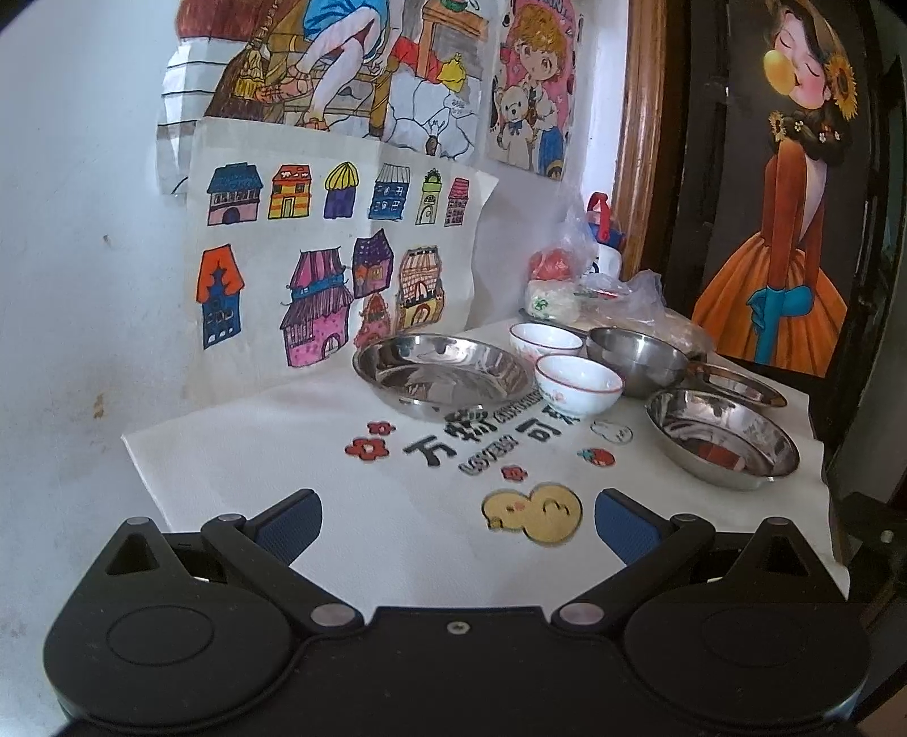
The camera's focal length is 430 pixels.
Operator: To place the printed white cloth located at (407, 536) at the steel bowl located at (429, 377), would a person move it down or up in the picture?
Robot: Up.
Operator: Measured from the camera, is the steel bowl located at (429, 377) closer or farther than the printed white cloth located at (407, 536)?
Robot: Farther.
